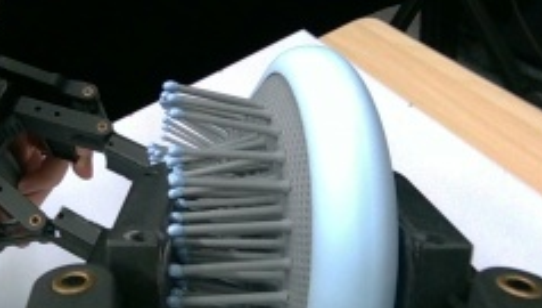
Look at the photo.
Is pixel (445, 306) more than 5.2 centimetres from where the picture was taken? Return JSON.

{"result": true}

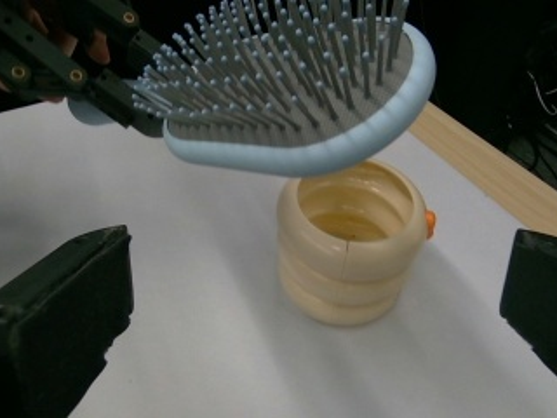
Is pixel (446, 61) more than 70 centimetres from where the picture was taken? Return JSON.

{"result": true}

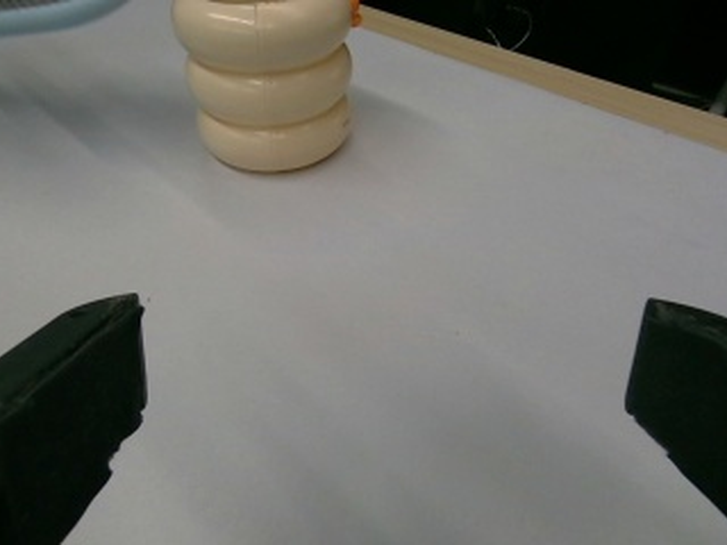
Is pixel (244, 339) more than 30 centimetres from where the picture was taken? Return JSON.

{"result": false}

